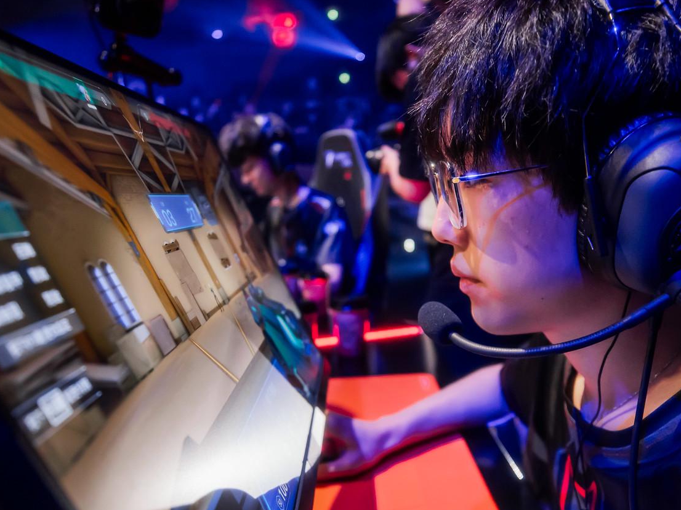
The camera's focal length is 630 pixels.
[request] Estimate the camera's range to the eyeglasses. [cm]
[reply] 44.0cm
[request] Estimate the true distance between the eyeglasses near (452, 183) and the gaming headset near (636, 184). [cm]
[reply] 12.7cm
